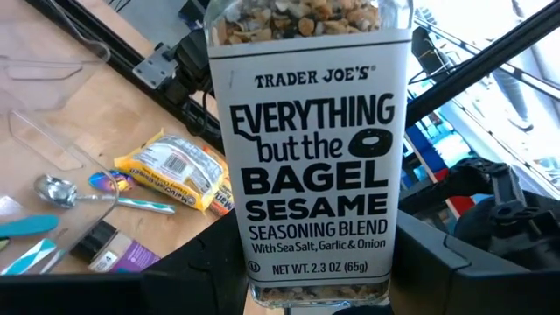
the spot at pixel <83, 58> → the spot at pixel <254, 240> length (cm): 55.0
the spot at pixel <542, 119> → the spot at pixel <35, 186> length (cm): 453.3
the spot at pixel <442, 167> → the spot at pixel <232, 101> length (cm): 428.0
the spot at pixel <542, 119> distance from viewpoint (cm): 332.0
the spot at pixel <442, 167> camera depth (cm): 376.3
